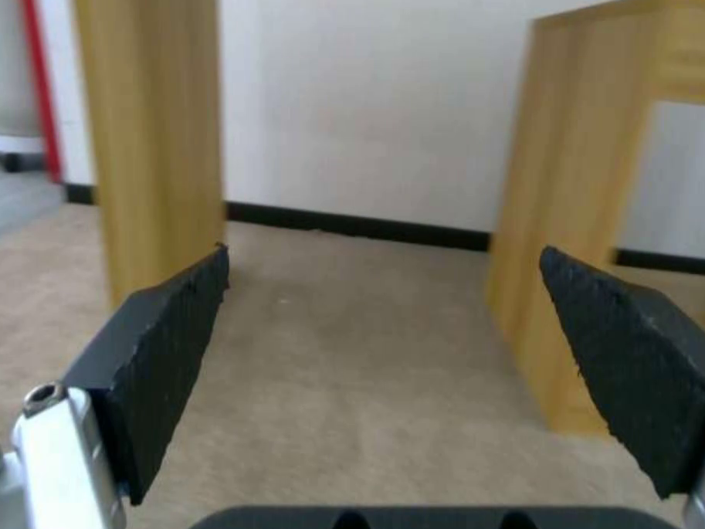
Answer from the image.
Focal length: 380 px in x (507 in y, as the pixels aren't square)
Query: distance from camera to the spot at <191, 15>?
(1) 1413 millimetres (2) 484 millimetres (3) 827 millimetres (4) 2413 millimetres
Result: (2)
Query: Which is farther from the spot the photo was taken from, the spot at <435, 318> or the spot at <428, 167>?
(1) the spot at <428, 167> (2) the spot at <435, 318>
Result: (1)
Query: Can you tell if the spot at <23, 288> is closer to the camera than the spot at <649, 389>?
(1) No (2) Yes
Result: (1)
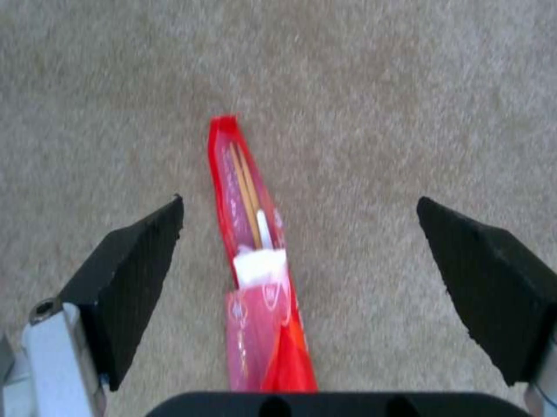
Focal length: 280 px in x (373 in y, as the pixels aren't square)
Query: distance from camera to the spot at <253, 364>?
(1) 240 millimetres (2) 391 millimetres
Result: (1)
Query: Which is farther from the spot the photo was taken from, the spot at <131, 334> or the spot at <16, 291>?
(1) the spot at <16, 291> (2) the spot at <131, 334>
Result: (1)
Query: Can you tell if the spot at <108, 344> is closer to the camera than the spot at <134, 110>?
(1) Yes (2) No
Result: (1)
